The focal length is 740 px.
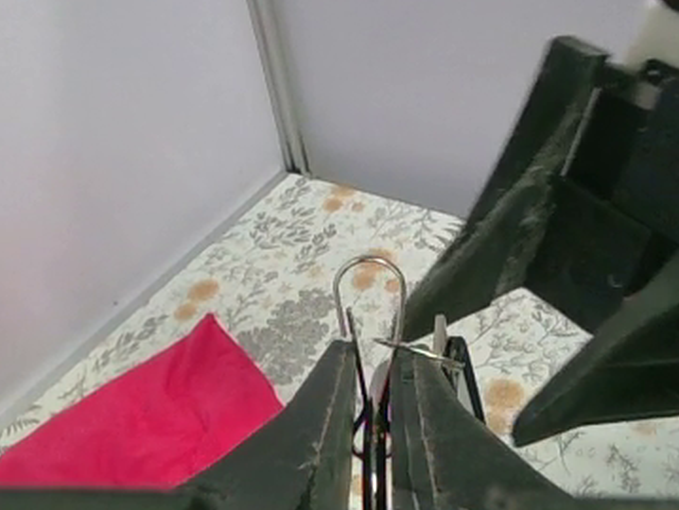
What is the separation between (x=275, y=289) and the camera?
0.919 m

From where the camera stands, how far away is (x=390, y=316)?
0.850 meters

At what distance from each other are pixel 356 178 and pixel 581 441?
562 mm

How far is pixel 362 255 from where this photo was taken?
92.1 cm

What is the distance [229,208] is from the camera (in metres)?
1.069

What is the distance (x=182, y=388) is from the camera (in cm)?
79.7

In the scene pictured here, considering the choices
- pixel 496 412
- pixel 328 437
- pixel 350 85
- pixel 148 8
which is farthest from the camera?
pixel 350 85

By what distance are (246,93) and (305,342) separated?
0.390m

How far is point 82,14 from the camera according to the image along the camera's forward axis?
2.608 feet

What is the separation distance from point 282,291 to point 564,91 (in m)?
0.685

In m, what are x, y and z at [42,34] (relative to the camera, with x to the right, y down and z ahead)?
(-0.300, -0.223, 0.765)

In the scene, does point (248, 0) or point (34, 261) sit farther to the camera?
point (248, 0)

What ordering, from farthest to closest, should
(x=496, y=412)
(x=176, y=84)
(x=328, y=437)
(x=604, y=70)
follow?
(x=176, y=84) > (x=496, y=412) > (x=604, y=70) > (x=328, y=437)

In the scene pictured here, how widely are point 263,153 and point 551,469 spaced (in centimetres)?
63.9

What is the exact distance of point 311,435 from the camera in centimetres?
9.4

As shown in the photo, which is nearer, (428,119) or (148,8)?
(148,8)

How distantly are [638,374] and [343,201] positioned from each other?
2.674 feet

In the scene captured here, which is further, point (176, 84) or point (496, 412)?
point (176, 84)

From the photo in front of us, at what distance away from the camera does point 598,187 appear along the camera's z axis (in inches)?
10.68

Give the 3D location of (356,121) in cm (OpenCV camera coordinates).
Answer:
(2.5, -18.8, 104.4)

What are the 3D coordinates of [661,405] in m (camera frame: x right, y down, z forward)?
(0.111, 0.052, 0.245)

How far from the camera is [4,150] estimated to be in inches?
30.15

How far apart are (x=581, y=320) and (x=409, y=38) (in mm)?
694
